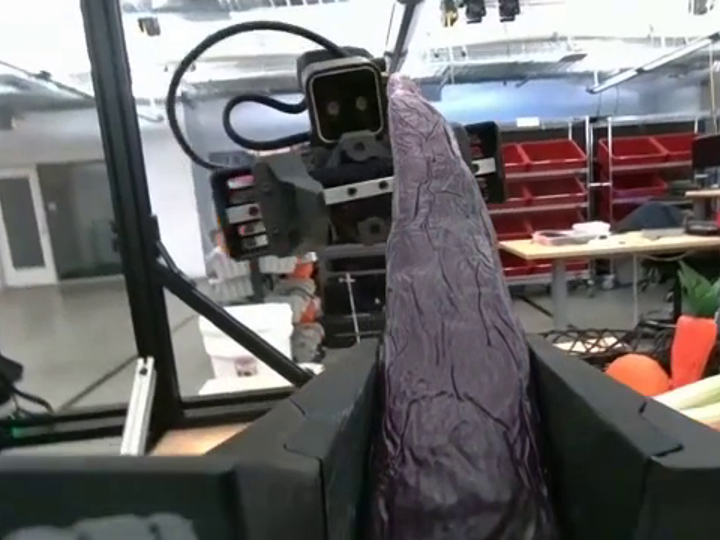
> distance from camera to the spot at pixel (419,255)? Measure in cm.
The camera is 10.2 cm from the spot at pixel (419,255).
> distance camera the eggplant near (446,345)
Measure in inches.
Roughly 3.5 in from the viewpoint.
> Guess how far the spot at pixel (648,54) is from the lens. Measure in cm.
Its depth is about 434.5 cm.
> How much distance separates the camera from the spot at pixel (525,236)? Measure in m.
It's 3.705 m away.
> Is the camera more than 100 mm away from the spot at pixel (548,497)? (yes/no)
no
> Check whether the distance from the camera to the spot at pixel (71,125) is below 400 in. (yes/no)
yes
